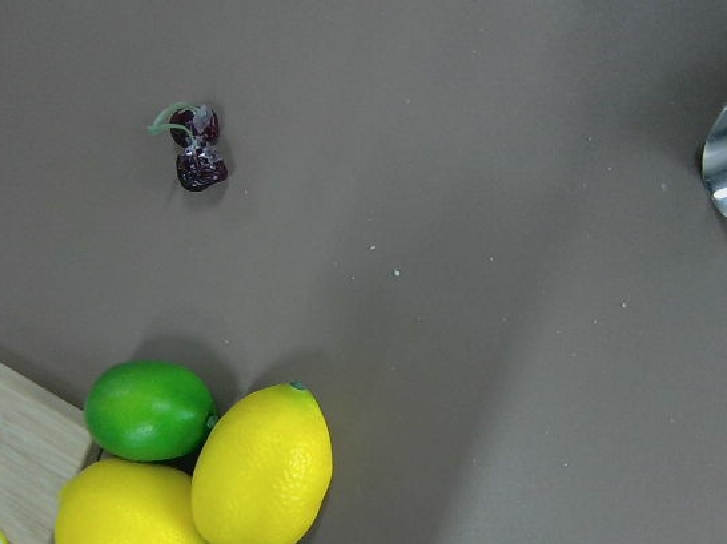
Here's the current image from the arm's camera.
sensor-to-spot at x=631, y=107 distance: 308 millimeters
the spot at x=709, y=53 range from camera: 300 millimeters
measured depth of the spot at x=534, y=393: 316 millimeters
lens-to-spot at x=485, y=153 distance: 326 millimeters
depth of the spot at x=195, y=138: 349 millimeters
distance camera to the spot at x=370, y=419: 337 millimeters
